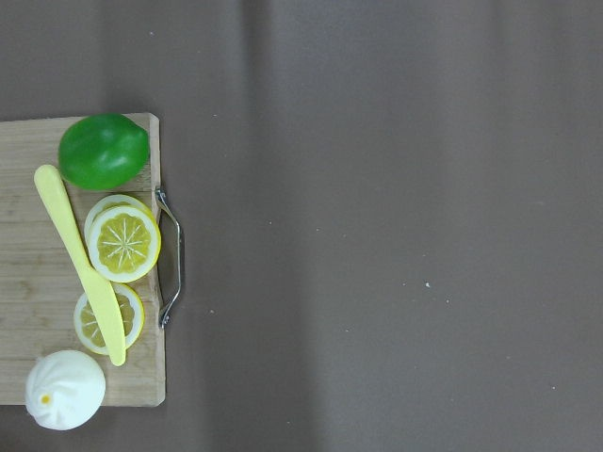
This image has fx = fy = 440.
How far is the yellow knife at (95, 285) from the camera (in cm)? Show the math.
True size ≈ 16.9 cm
Edge pixels: (43, 165), (125, 355)
Apparent size = √((125 - 43)² + (355 - 165)²) = 207 px
Depth = focal length × true size / apparent size = 440 × 16.9 / 207 = 35.9 cm
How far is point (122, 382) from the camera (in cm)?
35.2
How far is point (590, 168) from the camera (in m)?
0.338
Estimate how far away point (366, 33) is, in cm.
35.7
